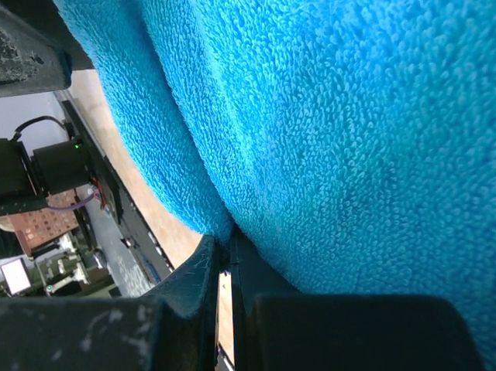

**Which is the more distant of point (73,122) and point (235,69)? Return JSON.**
{"value": "point (73,122)"}

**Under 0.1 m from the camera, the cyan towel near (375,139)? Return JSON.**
{"value": true}

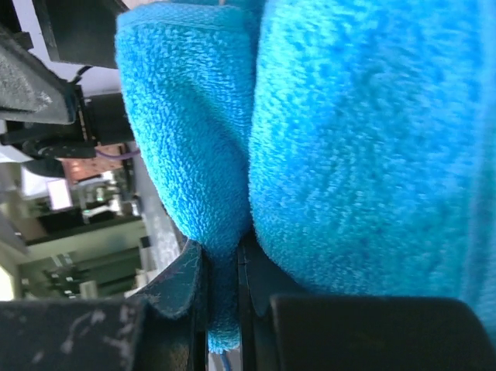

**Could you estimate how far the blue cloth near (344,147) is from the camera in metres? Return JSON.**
{"value_m": 0.080}

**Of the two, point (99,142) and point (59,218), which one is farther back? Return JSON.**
{"value": "point (59,218)"}

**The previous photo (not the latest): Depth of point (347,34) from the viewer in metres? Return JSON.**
{"value_m": 0.063}

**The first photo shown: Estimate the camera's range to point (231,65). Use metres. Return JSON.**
{"value_m": 0.091}

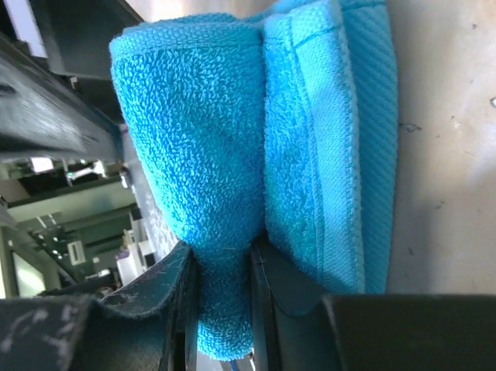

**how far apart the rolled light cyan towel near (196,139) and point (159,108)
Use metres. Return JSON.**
{"value_m": 0.013}

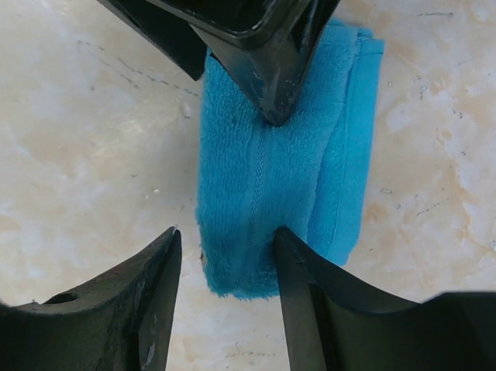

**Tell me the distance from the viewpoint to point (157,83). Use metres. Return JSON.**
{"value_m": 0.167}

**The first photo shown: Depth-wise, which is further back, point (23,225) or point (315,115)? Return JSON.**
{"value": "point (23,225)"}

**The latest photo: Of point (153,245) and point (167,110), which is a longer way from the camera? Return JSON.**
{"value": "point (167,110)"}

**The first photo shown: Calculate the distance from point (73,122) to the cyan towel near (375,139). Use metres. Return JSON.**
{"value_m": 0.471}

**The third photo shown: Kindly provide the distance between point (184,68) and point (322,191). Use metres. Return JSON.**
{"value_m": 0.049}

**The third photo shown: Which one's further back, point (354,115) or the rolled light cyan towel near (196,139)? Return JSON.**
{"value": "rolled light cyan towel near (196,139)"}

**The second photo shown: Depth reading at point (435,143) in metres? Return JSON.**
{"value_m": 0.064}

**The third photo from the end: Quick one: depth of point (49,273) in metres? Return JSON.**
{"value_m": 3.895}

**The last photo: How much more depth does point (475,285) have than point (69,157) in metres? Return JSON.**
{"value_m": 0.049}

